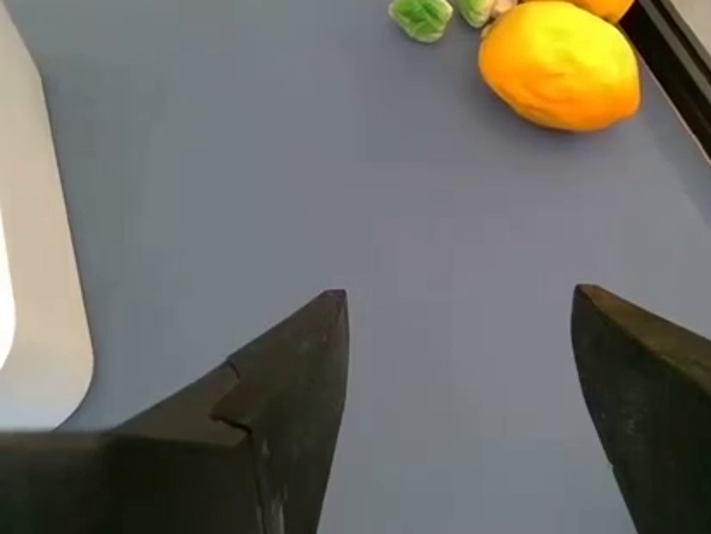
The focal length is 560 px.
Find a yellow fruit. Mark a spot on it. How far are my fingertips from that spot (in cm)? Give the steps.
Where the fingertips would meet: pixel (453, 317), depth ≈ 10.9 cm
Yellow fruit: pixel (558, 59), depth ≈ 24.5 cm
Forward = object depth - fingertip depth = 24.5 - 10.9 = 13.6 cm
Right of the fingertips ≈ 5.9 cm
Down from the fingertips ≈ -9.0 cm
Straight-line distance = √(forward² + right² + down²) = √(13.6² + 5.9² + (-9.0)²) = 17.3 cm
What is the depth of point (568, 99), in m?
0.252
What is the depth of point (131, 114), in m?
0.256
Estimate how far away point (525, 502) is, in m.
0.212
